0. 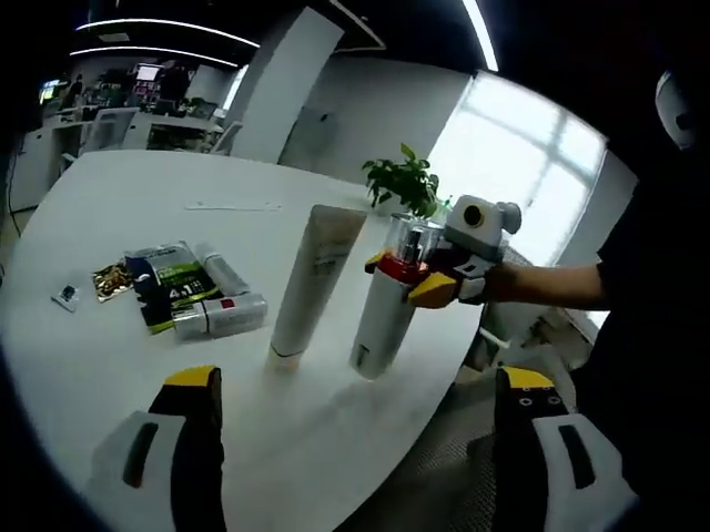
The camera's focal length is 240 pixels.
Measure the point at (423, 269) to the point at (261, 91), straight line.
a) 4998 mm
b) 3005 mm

b)

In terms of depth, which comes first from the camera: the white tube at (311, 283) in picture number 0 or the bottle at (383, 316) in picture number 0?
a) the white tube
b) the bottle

a)

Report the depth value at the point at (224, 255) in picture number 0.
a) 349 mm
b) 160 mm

a)

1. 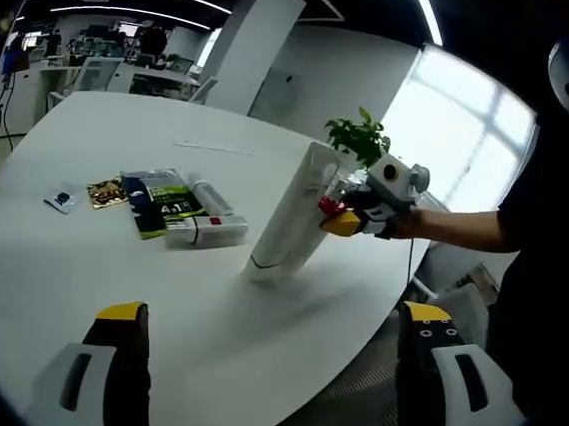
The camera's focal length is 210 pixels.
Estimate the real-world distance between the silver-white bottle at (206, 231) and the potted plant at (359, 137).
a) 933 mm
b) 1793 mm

a)

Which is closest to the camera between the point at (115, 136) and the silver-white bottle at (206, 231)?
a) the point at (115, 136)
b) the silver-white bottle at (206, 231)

b)

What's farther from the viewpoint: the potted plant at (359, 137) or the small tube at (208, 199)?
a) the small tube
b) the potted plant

b)

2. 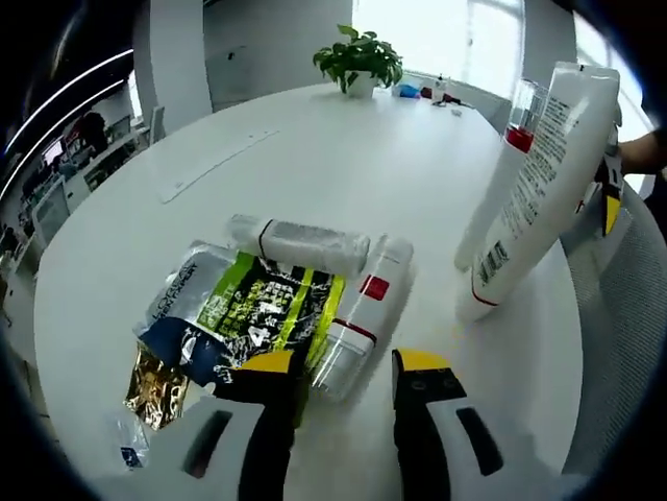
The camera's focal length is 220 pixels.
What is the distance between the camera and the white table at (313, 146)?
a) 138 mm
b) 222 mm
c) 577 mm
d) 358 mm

d)

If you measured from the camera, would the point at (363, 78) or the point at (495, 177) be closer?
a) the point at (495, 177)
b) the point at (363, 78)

a)

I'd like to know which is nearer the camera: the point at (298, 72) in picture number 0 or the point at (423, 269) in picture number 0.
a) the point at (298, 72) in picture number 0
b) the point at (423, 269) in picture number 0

b)

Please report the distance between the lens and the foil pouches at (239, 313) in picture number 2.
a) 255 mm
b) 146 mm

b)

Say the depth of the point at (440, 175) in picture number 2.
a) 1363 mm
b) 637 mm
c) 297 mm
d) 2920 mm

c)

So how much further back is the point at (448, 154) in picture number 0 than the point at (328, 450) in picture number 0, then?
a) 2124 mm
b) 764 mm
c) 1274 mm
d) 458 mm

a)

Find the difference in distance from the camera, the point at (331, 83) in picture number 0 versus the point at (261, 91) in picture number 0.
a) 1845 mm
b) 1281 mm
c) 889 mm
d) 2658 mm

c)

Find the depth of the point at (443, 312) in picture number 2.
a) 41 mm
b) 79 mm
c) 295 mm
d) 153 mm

d)

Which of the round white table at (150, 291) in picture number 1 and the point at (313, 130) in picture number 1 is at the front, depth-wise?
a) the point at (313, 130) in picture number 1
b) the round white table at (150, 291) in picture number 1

b)

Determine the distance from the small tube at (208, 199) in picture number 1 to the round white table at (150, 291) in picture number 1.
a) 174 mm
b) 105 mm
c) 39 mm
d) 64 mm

a)

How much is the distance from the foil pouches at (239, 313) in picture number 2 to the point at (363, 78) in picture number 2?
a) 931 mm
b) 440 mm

a)

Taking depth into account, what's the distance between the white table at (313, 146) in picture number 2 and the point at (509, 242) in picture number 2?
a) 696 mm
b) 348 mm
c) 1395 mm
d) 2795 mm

b)

